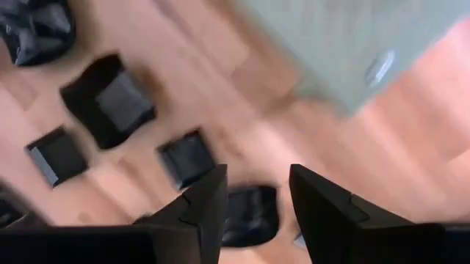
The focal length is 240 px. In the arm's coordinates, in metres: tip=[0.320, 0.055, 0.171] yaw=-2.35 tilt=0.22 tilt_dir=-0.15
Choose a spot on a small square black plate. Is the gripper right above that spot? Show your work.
Small square black plate: at (56, 155)
Going straight down, the gripper lands at: (267, 120)
Offset right in the image ≈ -0.268 m
Offset up in the image ≈ -0.046 m
Image right, in the arm's axes = (cos(yaw), sin(yaw)) = (cos(-2.35), sin(-2.35)) = (-0.703, -0.711)
Image up, in the arm's axes = (-sin(yaw), cos(yaw)) = (0.711, -0.703)
Move = offset right × image right + offset up × image up = -0.268 × (-0.703, -0.711) + (-0.046) × (0.711, -0.703) = (0.156, 0.223) m
New position = tip + move = (0.320, 0.055) + (0.156, 0.223) = (0.476, 0.278) m
Length of the move = √(0.156² + 0.223²) = 0.272 m
Lined up (within 0.02 m)? 0.272 ≥ 0.02, so no
